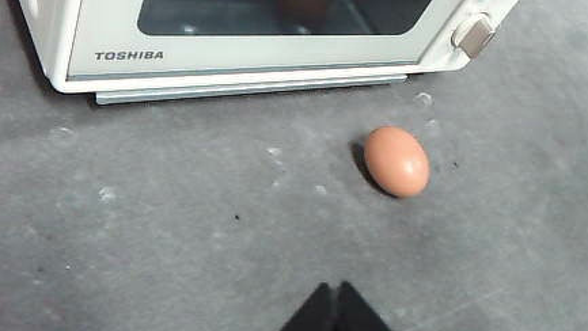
Input: How far are the gripper fingertips from the egg at (397,160)? Round it. Tell me briefly.
Output: Something like 0.34 metres.
